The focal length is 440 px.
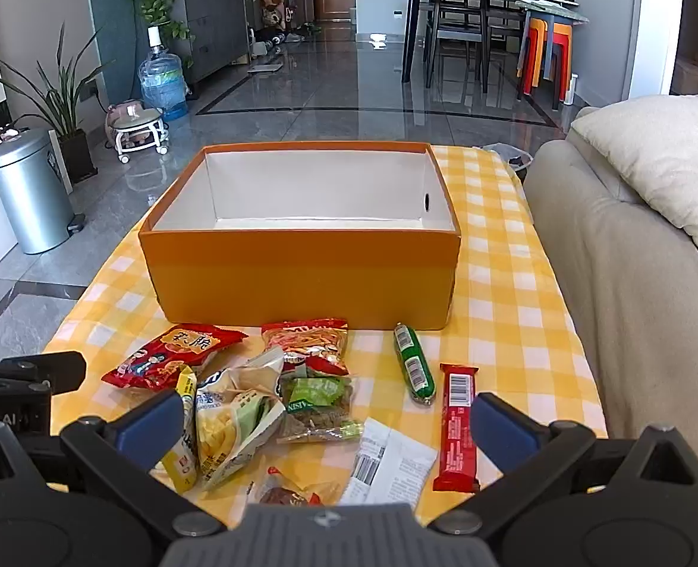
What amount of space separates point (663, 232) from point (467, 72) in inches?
122.31

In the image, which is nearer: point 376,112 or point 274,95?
point 376,112

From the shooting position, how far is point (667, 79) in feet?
5.689

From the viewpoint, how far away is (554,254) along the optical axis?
2.593 ft

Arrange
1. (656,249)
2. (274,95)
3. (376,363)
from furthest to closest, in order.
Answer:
(274,95) > (656,249) > (376,363)

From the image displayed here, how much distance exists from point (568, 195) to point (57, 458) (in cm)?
90.1

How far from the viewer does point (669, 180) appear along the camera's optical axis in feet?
1.912

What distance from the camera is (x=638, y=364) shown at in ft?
1.575

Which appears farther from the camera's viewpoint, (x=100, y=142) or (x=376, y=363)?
(x=100, y=142)

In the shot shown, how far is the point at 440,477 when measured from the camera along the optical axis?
30.7cm

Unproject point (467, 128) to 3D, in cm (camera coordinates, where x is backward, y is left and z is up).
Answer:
(-214.9, -61.6, 79.7)

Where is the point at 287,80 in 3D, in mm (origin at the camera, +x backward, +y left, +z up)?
(-2967, 432, 1468)

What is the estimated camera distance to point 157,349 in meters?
0.384

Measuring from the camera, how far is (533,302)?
18.58 inches

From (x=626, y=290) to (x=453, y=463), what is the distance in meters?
0.432

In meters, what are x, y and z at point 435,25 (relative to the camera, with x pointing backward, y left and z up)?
(-2.585, -0.594, 1.724)

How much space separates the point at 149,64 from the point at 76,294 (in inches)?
66.02

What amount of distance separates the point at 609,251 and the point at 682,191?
170 mm

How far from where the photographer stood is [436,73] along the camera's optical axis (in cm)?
309.4

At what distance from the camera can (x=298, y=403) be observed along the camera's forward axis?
0.330 meters

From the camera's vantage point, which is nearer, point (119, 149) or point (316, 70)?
point (119, 149)

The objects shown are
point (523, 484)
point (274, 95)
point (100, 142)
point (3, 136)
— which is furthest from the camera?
point (274, 95)

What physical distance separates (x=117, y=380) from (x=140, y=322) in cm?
11.2
